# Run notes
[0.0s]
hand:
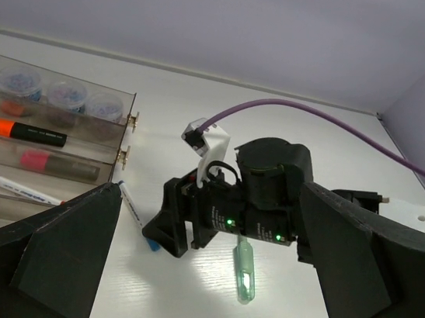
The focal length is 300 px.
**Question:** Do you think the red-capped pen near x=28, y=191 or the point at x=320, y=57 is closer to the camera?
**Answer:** The red-capped pen near x=28, y=191

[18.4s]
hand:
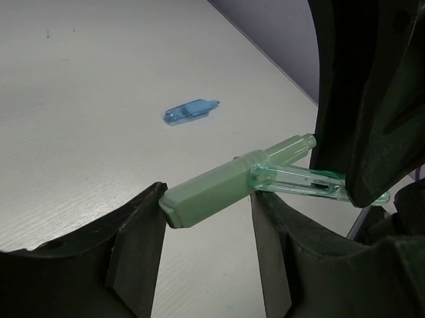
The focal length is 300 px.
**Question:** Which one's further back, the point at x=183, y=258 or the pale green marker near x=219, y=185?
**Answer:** The point at x=183, y=258

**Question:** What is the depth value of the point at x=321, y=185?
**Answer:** 13.8cm

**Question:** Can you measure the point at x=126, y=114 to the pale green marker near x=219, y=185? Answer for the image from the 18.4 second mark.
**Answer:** 32.6cm

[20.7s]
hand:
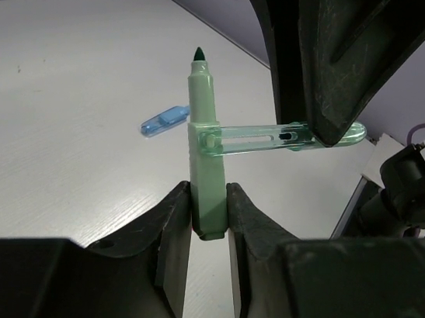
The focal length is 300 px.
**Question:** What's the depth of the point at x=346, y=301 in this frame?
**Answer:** 3.0cm

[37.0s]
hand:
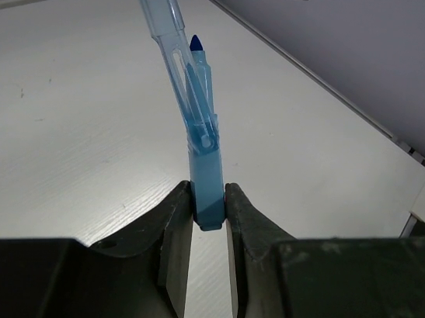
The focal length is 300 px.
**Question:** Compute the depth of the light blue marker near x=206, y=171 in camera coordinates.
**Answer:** 12.6cm

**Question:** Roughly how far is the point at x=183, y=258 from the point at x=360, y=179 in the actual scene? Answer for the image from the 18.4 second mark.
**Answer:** 24.0cm

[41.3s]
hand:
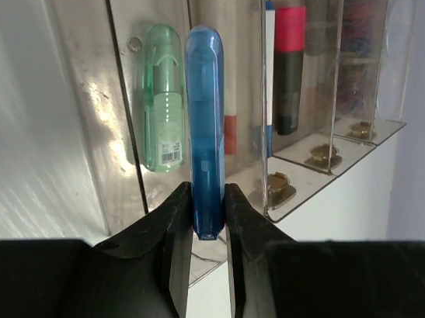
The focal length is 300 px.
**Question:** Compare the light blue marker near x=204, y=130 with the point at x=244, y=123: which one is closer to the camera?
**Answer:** The light blue marker near x=204, y=130

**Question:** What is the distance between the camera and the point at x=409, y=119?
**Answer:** 53.1cm

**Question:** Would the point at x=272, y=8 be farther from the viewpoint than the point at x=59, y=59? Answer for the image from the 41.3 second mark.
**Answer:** Yes

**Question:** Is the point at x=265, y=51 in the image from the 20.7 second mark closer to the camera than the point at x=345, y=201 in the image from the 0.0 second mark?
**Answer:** No

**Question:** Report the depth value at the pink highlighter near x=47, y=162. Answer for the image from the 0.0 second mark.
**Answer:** 44.2cm

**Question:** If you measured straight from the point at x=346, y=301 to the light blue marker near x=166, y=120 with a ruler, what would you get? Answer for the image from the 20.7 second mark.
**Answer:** 44.9cm

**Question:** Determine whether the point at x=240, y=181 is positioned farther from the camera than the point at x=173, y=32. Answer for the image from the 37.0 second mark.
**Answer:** Yes

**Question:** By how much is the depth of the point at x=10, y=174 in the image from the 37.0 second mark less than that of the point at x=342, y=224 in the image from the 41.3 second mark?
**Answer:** 9.8cm

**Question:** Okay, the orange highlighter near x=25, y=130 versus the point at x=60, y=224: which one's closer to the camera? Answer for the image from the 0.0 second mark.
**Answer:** The point at x=60, y=224

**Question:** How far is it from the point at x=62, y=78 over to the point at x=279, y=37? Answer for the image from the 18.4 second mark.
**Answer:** 54.9cm

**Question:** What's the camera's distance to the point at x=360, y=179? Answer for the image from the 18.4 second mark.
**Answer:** 13.2cm

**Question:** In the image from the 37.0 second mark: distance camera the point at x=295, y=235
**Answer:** 39.9cm

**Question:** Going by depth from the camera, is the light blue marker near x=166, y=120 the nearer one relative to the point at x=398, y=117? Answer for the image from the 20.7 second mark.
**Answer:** Yes

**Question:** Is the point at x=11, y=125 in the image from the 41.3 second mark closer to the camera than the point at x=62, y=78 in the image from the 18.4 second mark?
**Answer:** Yes

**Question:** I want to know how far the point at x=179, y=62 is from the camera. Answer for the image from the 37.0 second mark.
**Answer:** 11.3cm

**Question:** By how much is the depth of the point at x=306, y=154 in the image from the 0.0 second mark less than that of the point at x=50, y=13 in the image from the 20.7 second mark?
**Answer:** 27.9cm

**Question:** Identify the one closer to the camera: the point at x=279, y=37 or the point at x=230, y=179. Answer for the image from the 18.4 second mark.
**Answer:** The point at x=230, y=179

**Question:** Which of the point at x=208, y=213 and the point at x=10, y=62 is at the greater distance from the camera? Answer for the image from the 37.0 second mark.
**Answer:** The point at x=10, y=62

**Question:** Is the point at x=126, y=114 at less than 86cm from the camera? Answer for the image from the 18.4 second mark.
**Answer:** Yes

